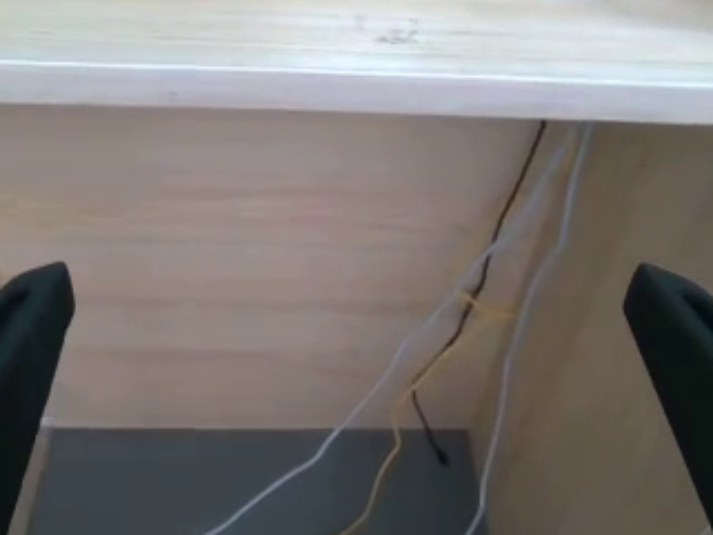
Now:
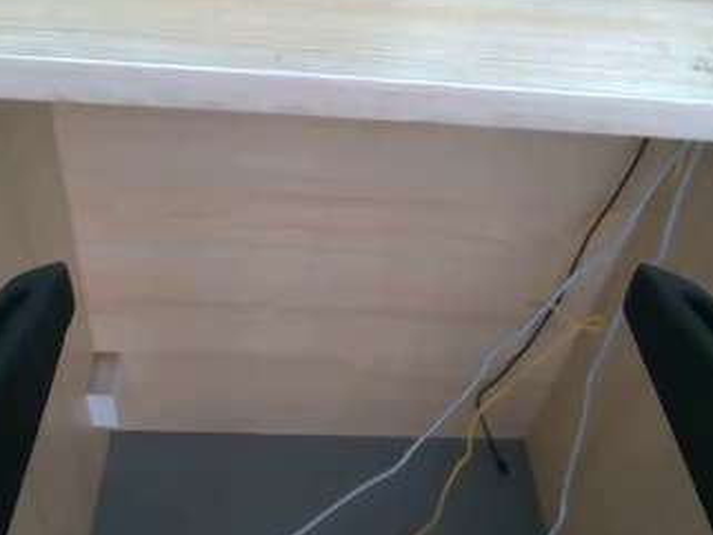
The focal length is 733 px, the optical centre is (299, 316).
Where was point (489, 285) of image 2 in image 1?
[405, 274]
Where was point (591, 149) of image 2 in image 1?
[483, 133]
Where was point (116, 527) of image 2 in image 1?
[48, 524]
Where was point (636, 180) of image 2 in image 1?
[537, 163]
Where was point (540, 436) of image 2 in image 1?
[480, 426]
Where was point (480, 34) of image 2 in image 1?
[172, 13]
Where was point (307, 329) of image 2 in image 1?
[229, 323]
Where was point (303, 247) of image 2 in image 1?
[211, 241]
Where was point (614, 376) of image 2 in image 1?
[530, 362]
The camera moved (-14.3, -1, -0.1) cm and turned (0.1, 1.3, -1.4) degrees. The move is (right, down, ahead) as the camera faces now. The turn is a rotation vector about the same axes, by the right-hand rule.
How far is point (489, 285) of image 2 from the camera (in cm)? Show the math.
In image 1: (405, 274)
Lens distortion: small
Corrected for the turn = (405, 274) rotated by (-0.1, -1.3, 1.4) degrees = (389, 278)
Shift in x = 389 − 489 = -100 px
Pixels from centre = 389 − 299 = 90 px
Depth = (focal length × move right − pixels from centre × move ahead) / shift = (733 × (-14.3) − 90 × (-0.1)) / (-100) = (-10481.9 − (-9)) / (-100) = -10472.9 / (-100) = 104.7 cm
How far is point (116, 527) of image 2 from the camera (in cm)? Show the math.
In image 1: (48, 524)
Lens distortion: small
Corrected for the turn = (48, 524) rotated by (-0.1, -1.3, 1.4) degrees = (24, 521)
Shift in x = 24 − 116 = -92 px
Pixels from centre = 24 − 299 = -275 px
Depth = (focal length × move right − pixels from centre × move ahead) / shift = (733 × (-14.3) − (-275) × (-0.1)) / (-92) = (-10481.9 − 27.5) / (-92) = -10509.4 / (-92) = 114.2 cm
